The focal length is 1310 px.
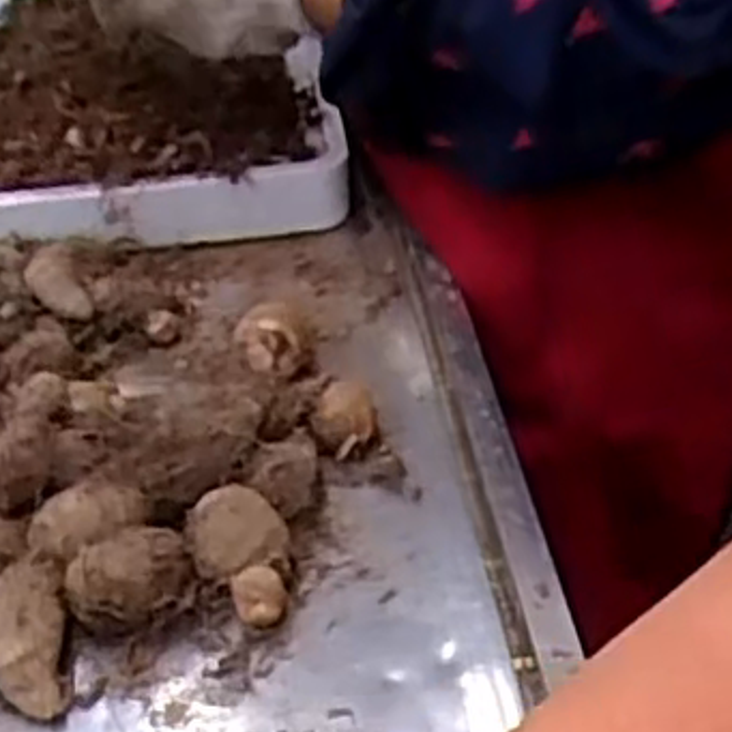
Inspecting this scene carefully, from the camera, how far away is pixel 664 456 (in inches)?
31.01

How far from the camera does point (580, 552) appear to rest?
33.19 inches

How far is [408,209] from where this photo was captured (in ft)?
2.47

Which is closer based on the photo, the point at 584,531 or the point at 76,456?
the point at 76,456

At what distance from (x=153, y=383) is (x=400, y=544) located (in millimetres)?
185

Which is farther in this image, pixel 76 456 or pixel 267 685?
pixel 76 456

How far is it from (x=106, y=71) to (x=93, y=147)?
0.08 meters

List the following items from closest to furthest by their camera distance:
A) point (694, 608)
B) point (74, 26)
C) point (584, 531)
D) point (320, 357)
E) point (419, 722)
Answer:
point (694, 608)
point (419, 722)
point (320, 357)
point (584, 531)
point (74, 26)

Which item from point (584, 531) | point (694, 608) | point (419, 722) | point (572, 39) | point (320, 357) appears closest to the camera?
point (694, 608)

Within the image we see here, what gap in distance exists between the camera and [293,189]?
0.80m

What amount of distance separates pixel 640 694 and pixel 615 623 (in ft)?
1.95

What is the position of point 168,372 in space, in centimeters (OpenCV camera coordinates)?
(-11.2, 0.4, 73.7)

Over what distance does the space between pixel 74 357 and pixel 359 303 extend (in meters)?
0.17

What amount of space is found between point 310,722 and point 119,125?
41.9cm

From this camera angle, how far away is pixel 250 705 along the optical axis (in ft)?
1.84

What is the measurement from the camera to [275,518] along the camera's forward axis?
0.59 meters

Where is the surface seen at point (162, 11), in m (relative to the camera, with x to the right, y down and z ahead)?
(-0.109, -0.187, 0.713)

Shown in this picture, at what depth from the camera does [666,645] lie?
1.059ft

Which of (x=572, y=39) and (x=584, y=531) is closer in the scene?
(x=572, y=39)

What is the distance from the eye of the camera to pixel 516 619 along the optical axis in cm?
59.0

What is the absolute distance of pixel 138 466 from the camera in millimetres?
609

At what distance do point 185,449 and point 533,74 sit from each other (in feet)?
0.82

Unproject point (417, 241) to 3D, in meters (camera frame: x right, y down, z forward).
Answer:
(0.030, -0.071, 0.775)
